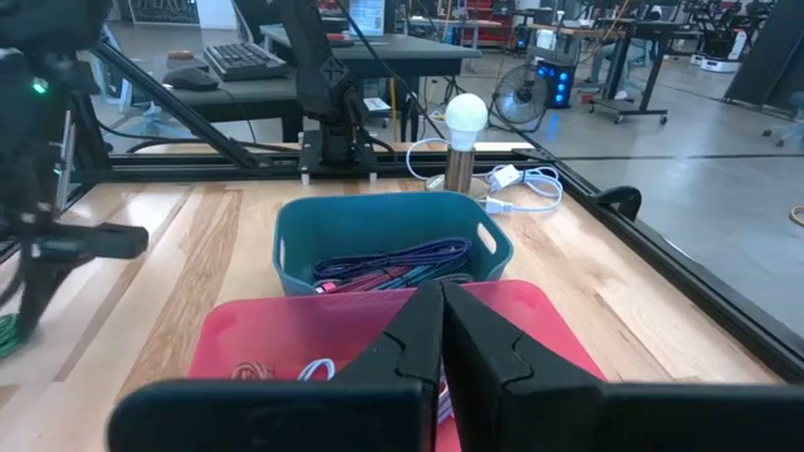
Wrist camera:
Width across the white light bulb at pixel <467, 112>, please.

approx. 0.054 m

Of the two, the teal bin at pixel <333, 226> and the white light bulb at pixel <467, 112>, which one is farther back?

the white light bulb

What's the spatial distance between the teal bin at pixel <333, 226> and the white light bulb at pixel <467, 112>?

approx. 0.246 m

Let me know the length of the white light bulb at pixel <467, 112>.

approx. 0.076 m

